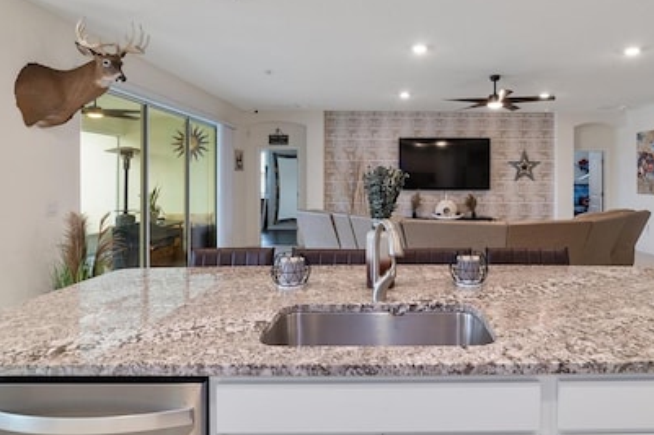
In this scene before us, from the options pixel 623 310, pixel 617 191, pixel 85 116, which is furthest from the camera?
pixel 617 191

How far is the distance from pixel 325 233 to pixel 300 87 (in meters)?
1.99

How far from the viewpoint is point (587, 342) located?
1073mm

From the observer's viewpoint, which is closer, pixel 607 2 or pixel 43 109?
pixel 607 2

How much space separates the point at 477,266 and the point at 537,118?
23.0 feet

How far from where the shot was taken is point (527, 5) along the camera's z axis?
2.78 meters

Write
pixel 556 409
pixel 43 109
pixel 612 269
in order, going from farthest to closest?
pixel 43 109
pixel 612 269
pixel 556 409

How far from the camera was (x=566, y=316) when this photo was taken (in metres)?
1.29

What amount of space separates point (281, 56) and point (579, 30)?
272 centimetres

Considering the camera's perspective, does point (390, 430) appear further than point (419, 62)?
No

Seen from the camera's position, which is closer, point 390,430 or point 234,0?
point 390,430

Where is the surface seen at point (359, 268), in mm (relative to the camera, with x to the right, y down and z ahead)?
(168, 235, 2129)

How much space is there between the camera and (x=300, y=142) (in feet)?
27.0

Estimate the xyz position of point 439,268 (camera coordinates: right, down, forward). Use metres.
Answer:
(0.54, 0.24, 2.06)

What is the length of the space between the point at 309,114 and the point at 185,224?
2.95 m

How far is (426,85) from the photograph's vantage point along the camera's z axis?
17.9ft

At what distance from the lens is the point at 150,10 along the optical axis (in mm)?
3255

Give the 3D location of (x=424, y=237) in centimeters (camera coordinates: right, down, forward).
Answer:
(97, 18, 425)

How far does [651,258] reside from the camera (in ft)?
21.1

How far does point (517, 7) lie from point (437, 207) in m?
4.74

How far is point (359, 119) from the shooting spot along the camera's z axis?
7916mm

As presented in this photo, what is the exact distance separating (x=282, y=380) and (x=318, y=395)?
91 mm

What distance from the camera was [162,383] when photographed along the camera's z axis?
113 centimetres
